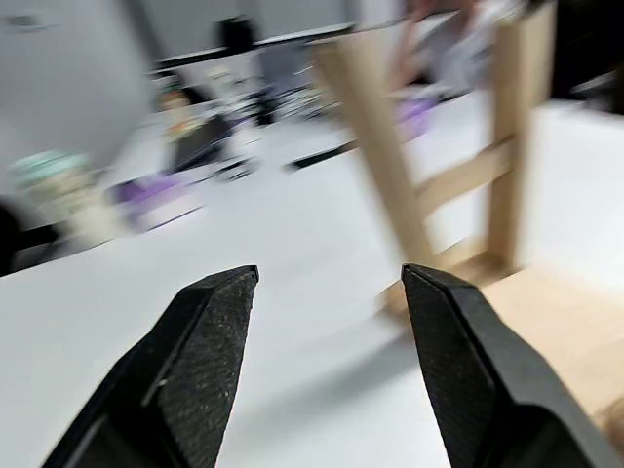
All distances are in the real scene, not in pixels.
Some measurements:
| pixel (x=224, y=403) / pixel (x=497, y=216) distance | 271 mm |
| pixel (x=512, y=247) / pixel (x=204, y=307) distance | 287 mm |
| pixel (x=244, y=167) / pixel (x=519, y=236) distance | 607 mm |
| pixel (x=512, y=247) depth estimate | 270 mm |
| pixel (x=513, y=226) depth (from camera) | 259 mm |
